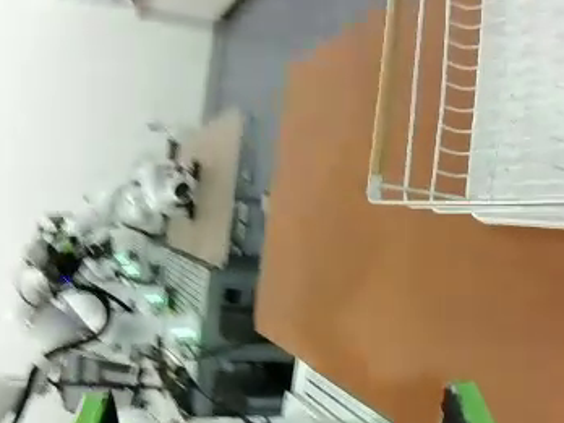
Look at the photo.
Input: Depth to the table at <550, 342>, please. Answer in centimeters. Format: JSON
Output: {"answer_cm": 50.5}
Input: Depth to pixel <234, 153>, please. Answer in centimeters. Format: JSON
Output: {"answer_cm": 216.7}
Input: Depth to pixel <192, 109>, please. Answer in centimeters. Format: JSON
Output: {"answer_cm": 562.4}
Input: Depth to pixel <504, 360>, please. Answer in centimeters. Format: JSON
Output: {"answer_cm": 55.6}
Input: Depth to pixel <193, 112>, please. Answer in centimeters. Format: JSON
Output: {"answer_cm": 563.6}
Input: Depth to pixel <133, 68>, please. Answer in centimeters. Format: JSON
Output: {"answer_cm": 537.1}
